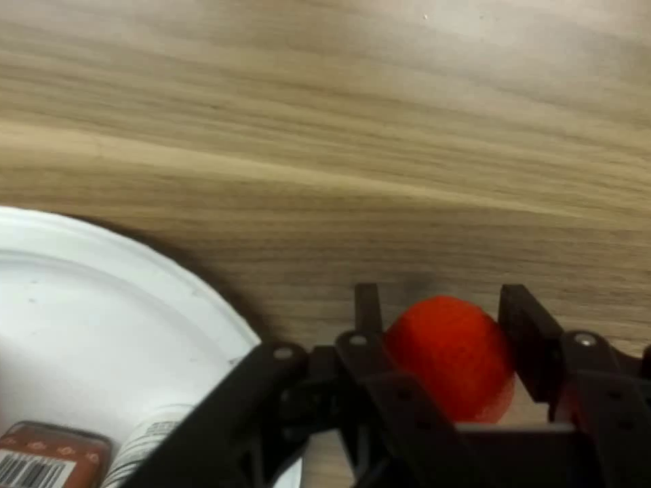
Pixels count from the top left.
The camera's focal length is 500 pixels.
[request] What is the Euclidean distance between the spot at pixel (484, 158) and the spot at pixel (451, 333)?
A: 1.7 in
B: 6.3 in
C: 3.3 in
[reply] C
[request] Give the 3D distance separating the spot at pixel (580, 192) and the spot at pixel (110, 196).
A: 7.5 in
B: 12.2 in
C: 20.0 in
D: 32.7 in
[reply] A
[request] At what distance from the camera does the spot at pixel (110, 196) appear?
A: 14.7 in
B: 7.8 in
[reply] B
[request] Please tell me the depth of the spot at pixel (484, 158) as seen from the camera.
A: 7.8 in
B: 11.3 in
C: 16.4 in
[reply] A
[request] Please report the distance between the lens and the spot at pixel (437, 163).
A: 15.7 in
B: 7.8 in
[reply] B
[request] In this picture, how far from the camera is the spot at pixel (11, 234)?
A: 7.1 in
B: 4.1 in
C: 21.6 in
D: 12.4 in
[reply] A
